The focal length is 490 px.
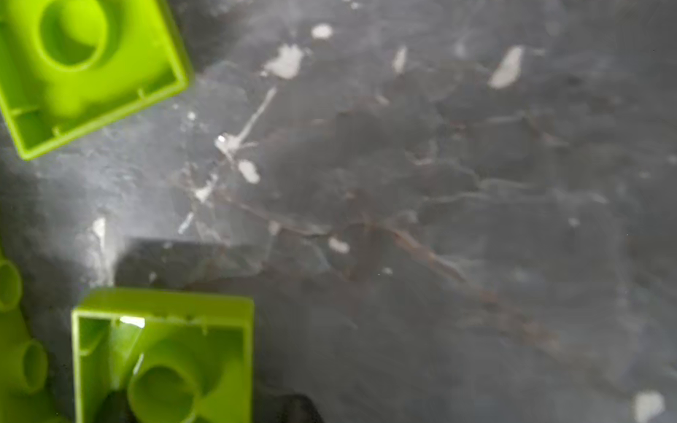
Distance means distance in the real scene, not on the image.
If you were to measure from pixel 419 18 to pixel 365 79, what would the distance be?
0.043ft

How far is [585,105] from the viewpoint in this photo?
0.307 feet

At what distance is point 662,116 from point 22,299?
12.2 centimetres

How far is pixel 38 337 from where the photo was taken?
0.315 feet

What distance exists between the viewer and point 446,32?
0.088 m

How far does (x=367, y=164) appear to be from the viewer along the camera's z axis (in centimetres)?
9.3

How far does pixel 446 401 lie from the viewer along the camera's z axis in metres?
0.106

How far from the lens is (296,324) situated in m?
0.100

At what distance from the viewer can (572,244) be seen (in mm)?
100

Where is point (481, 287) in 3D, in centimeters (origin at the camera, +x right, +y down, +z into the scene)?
(2.4, 1.2, 10.1)

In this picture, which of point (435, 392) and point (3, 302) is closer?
point (3, 302)

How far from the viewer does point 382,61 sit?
88 millimetres

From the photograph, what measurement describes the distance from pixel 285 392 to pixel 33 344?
5.1 centimetres

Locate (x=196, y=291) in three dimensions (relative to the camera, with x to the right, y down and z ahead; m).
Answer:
(-0.028, 0.015, 0.096)

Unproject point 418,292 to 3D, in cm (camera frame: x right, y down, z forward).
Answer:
(1.3, 1.3, 10.0)

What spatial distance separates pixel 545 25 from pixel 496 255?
0.125 ft

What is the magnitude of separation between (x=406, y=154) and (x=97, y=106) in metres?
0.056

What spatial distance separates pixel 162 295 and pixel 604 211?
7.9cm

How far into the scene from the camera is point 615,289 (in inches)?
4.03

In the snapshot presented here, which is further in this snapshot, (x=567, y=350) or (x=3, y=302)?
(x=567, y=350)
